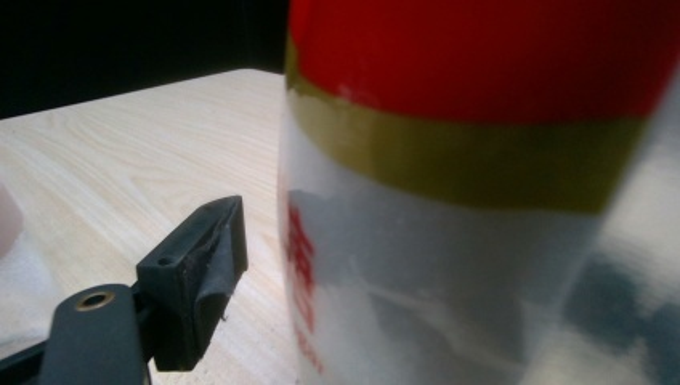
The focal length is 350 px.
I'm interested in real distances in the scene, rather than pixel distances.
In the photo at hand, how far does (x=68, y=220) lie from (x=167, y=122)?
0.661 ft

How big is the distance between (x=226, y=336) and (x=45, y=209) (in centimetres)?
21.9

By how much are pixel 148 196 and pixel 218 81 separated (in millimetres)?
362

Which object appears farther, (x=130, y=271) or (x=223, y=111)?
(x=223, y=111)

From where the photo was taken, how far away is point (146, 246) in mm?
233

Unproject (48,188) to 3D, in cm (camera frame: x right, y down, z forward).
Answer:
(-25.6, -0.5, 30.5)

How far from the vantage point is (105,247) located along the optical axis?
0.23 meters

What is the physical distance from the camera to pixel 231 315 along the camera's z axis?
18.2 cm

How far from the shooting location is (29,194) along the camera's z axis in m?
0.30

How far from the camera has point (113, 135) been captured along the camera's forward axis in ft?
1.32

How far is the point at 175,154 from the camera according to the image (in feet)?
1.17

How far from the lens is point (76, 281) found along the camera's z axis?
0.681 ft

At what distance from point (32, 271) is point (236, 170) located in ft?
0.66

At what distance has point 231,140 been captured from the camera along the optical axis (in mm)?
382

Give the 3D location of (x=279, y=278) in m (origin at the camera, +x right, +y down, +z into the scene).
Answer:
(-0.034, 0.049, 0.203)

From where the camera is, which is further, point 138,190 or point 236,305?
point 138,190

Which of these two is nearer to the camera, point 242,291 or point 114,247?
point 242,291

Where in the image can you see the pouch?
(481, 199)
